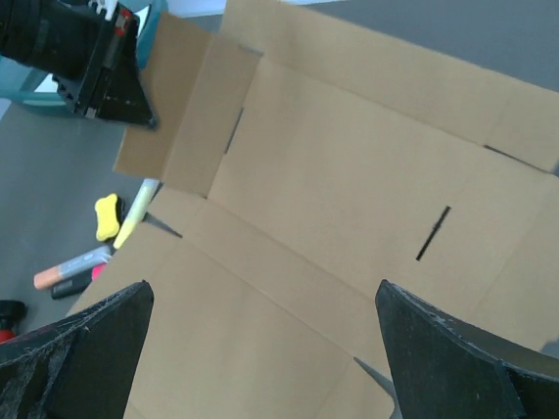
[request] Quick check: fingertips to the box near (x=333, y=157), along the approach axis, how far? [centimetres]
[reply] That'd be 24.7 cm.
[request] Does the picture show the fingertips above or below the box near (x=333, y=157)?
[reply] In the picture, the fingertips are below the box near (x=333, y=157).
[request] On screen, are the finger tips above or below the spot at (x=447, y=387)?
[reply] In the shot, the finger tips are above the spot at (x=447, y=387).
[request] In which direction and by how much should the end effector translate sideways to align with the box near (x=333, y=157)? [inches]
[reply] Maybe 2.7 in right.
